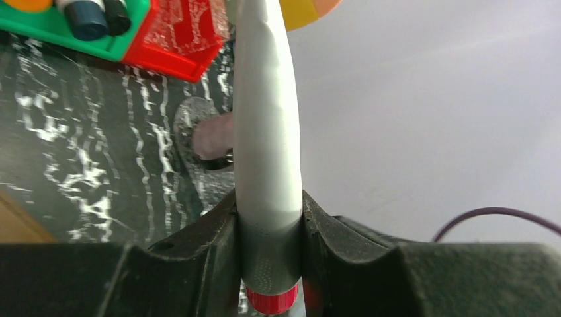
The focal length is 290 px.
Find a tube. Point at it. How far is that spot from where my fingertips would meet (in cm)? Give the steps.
Where the fingertips would meet: at (270, 195), depth ≈ 14.9 cm
Tube: at (267, 176), depth ≈ 9.9 cm
Ahead = object depth - fingertip depth = 9.9 - 14.9 = -5.0 cm
Right of the fingertips ≈ 0.0 cm
Down from the fingertips ≈ -1.2 cm
Total distance = sqrt(ahead^2 + right^2 + down^2) = sqrt((-5.0)^2 + 0.0^2 + (-1.2)^2) = 5.1 cm
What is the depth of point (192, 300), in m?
0.061
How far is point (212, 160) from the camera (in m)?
0.356
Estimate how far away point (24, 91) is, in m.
0.234
